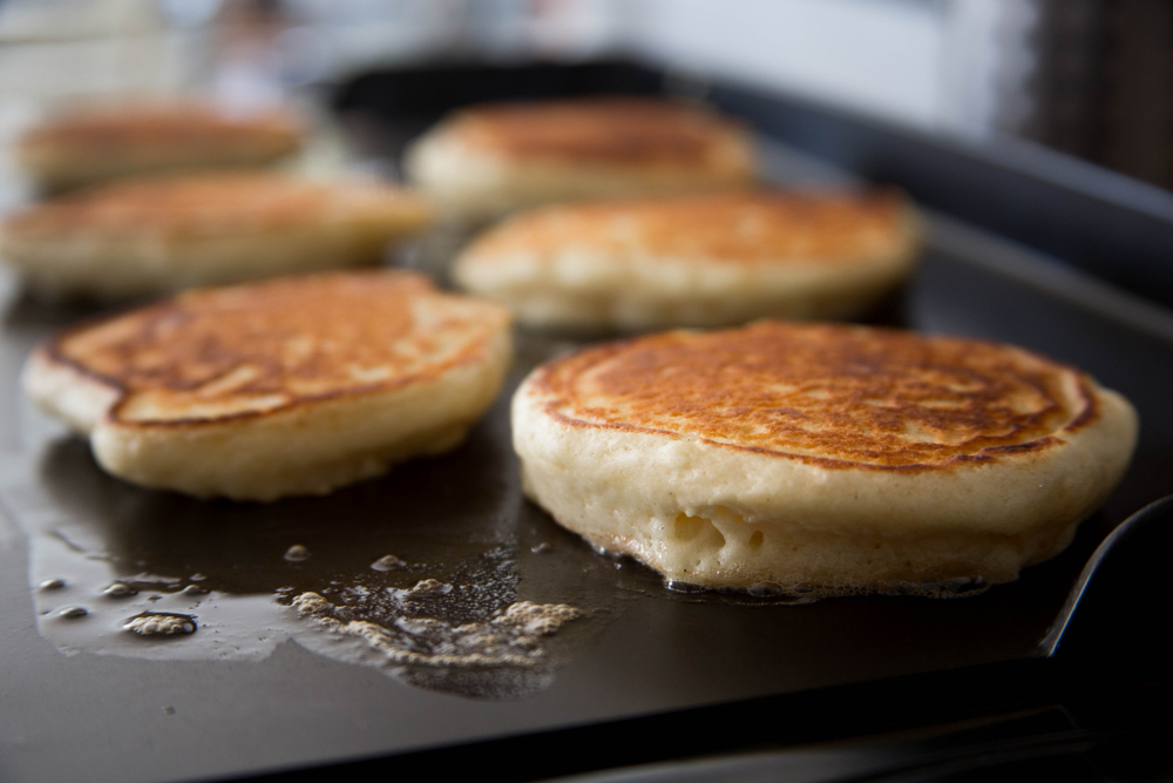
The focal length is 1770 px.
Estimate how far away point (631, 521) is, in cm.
30.5
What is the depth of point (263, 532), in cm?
32.3
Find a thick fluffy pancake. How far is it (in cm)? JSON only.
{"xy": [822, 458], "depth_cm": 29.1}
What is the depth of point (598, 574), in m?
0.30
